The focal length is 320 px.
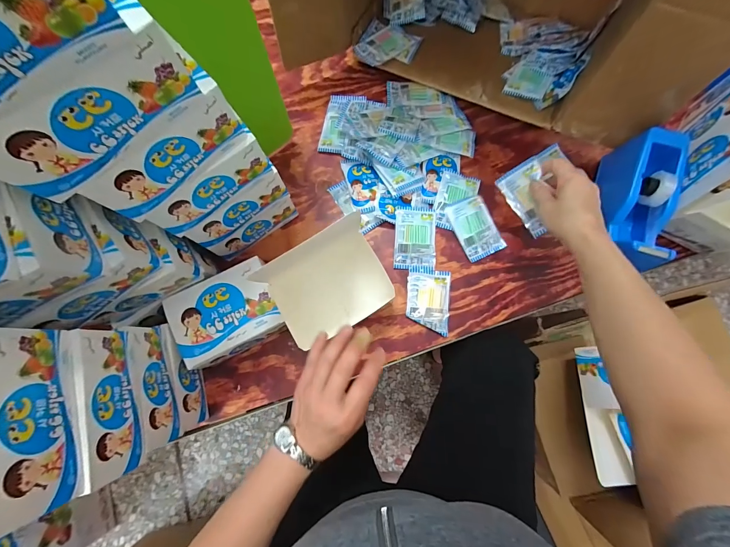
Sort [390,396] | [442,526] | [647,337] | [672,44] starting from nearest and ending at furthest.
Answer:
[442,526] → [647,337] → [672,44] → [390,396]

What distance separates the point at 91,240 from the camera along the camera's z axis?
0.294m

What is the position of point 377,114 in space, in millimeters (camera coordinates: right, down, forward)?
(21, -278, 556)

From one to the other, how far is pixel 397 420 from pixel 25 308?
3.131ft

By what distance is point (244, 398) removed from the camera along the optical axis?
1.553 feet

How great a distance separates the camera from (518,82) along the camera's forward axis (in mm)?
554

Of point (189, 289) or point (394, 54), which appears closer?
point (189, 289)

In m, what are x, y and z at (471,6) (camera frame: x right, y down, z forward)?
(0.196, -0.491, 0.585)

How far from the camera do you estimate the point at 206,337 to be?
418 mm

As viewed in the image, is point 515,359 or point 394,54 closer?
point 515,359

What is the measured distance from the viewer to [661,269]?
1134mm

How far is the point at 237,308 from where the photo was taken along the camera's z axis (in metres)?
0.426

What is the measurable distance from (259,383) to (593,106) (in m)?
0.654

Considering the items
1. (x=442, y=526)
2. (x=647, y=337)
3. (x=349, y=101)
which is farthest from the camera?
(x=349, y=101)

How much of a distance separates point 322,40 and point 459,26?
0.869 ft

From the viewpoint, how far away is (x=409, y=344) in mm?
487

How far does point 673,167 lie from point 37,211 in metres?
0.737

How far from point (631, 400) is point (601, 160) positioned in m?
0.429

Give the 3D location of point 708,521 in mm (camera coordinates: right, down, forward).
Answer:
(210, 152, 195)

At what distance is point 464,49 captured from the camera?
594 mm

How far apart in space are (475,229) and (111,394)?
50.9 centimetres

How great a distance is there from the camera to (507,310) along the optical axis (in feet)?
1.625

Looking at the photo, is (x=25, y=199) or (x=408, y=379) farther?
(x=408, y=379)
